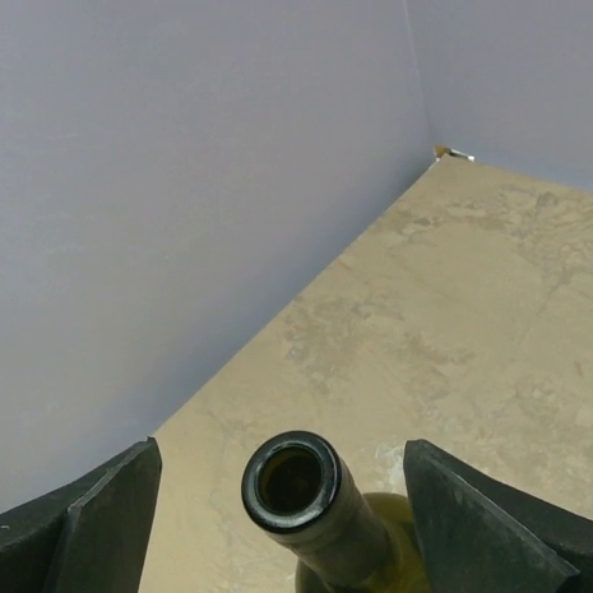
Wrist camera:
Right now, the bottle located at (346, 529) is 3.1 cm from the gripper tips.
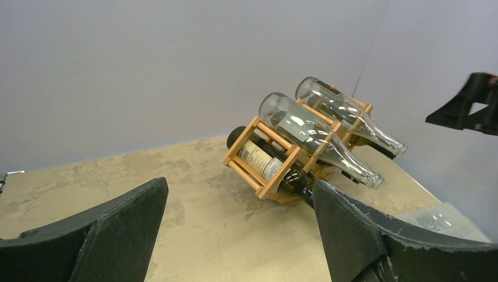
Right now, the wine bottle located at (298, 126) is 40.9 cm from the gripper tips.
